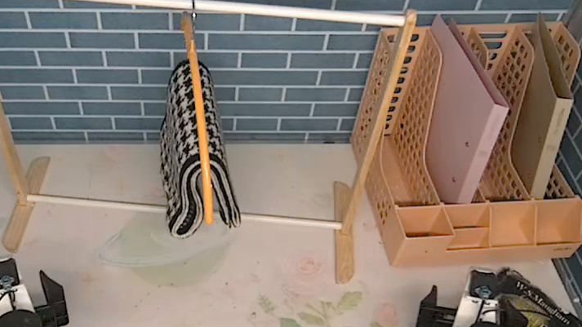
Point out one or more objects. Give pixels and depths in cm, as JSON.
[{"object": "tan folder", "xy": [548, 101], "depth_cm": 90.1}, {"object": "pink folder", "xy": [469, 112], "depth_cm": 89.0}]
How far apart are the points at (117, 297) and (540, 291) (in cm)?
71.0
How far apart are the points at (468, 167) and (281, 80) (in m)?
0.373
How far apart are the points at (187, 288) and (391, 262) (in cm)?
35.9
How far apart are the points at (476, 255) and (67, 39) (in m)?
0.818
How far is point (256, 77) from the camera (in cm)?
114.5
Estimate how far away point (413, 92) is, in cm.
111.3
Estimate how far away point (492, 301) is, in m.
0.780
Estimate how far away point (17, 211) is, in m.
1.122
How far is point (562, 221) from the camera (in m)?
1.070
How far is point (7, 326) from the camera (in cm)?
70.3
